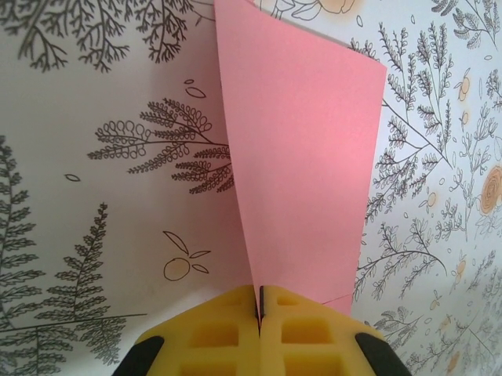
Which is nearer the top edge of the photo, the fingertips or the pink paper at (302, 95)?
The pink paper at (302, 95)
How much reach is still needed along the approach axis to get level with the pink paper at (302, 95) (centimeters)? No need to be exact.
4 cm
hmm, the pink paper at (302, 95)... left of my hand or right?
Right
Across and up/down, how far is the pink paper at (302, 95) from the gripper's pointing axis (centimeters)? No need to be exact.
Right 2 cm, up 5 cm
